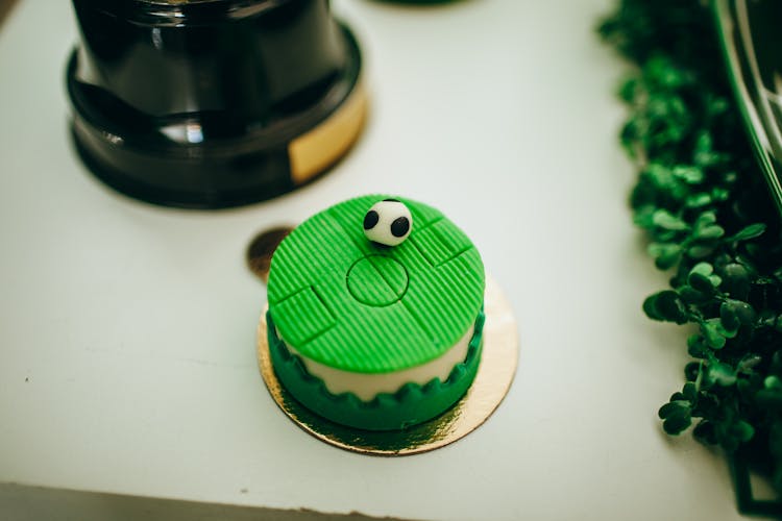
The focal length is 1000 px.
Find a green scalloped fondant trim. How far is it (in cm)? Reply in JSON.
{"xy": [383, 403], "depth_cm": 29.0}
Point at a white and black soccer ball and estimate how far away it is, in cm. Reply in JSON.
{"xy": [388, 222], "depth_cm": 29.6}
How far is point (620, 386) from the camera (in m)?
0.319
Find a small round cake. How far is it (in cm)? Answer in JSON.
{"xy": [375, 314], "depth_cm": 28.7}
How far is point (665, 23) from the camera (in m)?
0.410
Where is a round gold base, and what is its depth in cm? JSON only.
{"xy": [437, 426], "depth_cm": 30.7}
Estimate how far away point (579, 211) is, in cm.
36.5
